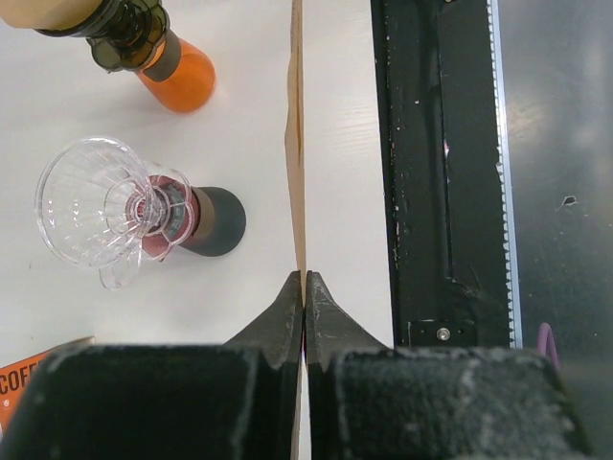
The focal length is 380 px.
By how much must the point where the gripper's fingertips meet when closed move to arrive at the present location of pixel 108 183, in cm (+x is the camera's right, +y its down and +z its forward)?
(-18.1, -6.3, 18.9)

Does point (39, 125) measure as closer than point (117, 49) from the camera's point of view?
No

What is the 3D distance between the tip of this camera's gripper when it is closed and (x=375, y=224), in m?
0.314

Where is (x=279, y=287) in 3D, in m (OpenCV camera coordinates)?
(-0.038, 0.069, 0.471)

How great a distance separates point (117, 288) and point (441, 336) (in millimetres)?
430

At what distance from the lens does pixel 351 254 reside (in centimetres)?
45.5

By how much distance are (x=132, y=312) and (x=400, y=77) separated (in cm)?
46.8

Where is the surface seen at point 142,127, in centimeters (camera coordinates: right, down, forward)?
(-23.8, -14.9, 52.8)

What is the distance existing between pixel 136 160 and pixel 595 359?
487 millimetres

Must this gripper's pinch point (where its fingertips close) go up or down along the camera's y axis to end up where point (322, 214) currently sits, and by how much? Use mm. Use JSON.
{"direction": "up", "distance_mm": 41}

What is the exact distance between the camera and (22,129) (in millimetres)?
576

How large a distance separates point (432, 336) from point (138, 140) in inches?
18.46

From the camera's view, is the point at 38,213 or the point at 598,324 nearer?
the point at 38,213

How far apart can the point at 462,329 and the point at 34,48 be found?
73.7cm

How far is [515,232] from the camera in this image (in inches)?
16.29

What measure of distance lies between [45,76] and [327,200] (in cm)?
48.6

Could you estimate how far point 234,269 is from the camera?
485 millimetres

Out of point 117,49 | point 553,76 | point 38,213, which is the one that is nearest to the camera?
point 38,213

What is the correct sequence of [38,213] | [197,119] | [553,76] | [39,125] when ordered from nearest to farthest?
[38,213], [553,76], [197,119], [39,125]

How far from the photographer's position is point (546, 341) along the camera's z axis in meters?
0.401

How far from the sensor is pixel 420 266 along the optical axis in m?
0.435

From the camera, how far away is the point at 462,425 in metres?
0.030

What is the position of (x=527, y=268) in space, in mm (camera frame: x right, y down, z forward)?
(239, 40, 409)

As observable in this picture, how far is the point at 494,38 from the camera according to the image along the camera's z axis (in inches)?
16.95

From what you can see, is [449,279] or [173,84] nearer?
[449,279]

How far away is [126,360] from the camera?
3.4 centimetres

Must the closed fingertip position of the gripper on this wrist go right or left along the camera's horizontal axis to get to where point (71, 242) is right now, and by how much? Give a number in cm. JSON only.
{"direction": "left", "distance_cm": 19.7}
